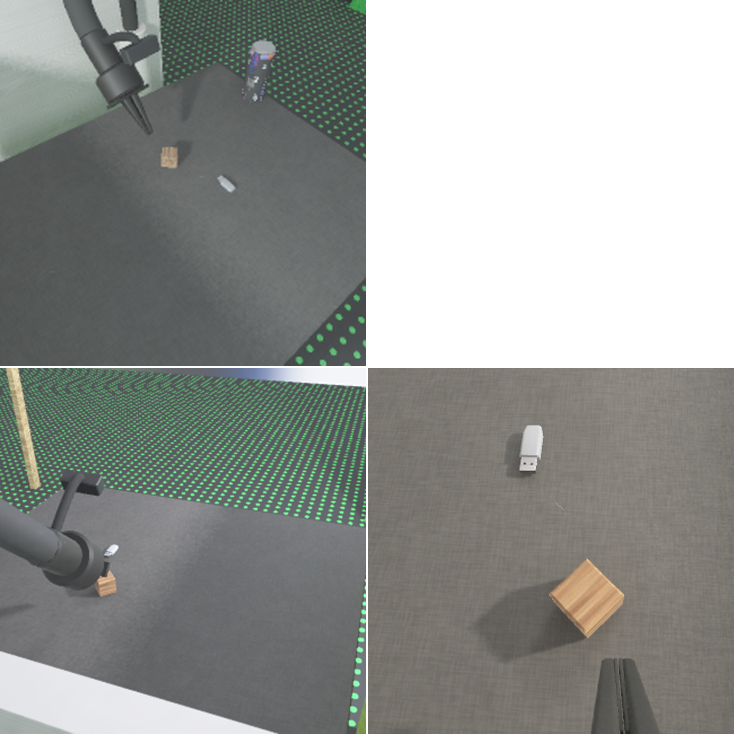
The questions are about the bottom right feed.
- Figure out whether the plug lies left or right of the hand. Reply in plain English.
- Left, that's it.
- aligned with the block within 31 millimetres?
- Yep
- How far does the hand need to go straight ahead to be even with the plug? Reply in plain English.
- Still 148 millimetres.
